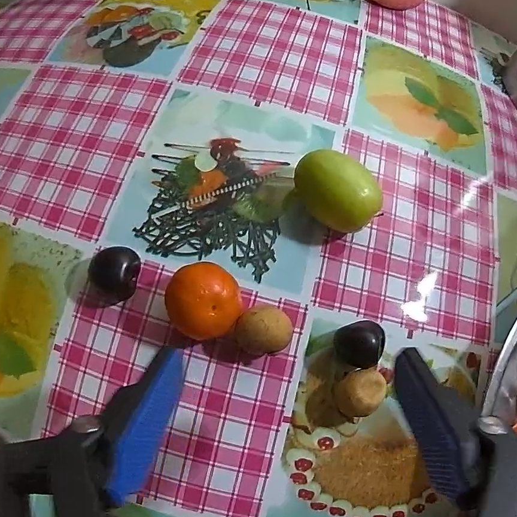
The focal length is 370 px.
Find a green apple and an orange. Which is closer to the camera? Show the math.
Green apple: at (338, 198), depth ≈ 18.1 cm
Orange: at (204, 301), depth ≈ 15.6 cm
Depths: 15.6 < 18.1
Answer: orange
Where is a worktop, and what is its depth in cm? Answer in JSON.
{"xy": [87, 131], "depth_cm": 20.5}
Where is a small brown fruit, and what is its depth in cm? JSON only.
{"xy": [362, 392], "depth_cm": 16.0}
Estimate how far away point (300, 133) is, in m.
0.23
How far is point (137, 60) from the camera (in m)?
0.23
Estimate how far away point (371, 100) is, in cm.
24.5
